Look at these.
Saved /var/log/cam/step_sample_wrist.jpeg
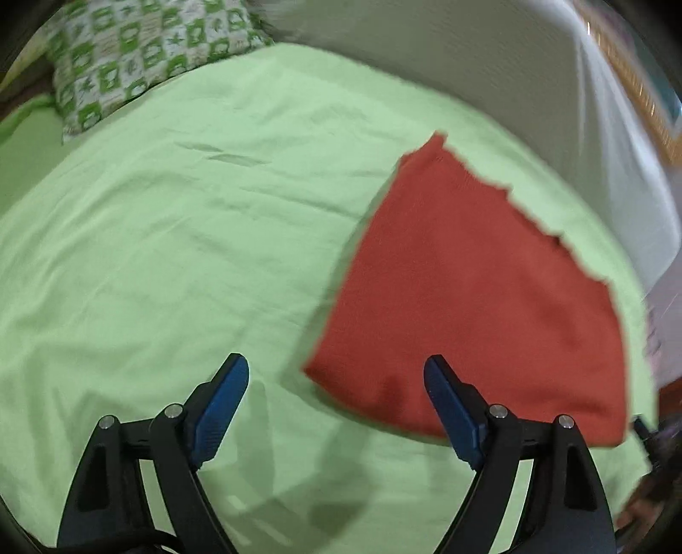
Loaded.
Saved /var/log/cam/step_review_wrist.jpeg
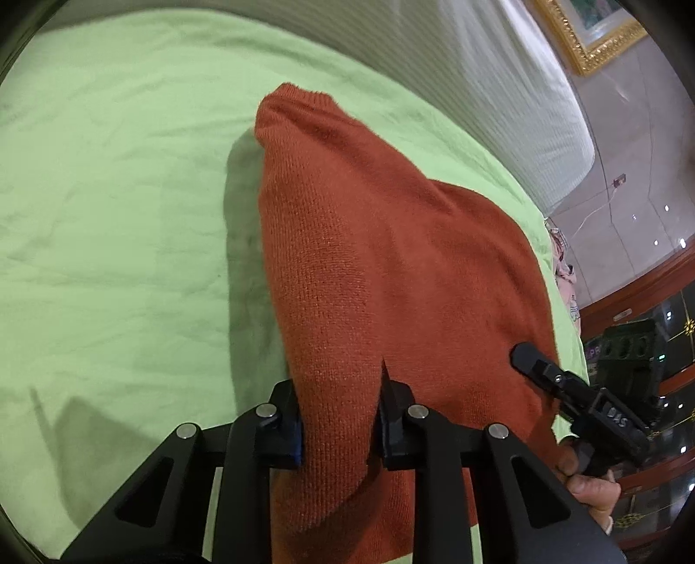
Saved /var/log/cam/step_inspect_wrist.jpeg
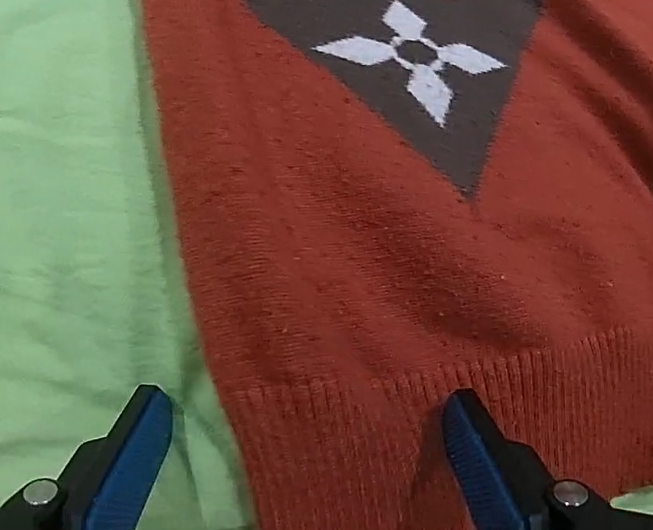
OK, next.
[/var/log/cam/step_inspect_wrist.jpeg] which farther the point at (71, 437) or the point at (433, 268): the point at (433, 268)
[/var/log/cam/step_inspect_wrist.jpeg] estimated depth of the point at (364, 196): 145 mm
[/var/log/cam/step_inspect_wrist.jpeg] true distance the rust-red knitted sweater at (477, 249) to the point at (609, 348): 62 mm
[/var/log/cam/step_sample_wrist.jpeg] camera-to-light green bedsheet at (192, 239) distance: 150 mm
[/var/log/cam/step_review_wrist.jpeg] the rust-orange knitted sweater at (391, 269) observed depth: 145 mm
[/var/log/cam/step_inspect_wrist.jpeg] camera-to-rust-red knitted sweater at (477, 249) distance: 149 mm
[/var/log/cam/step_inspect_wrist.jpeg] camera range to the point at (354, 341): 129 mm
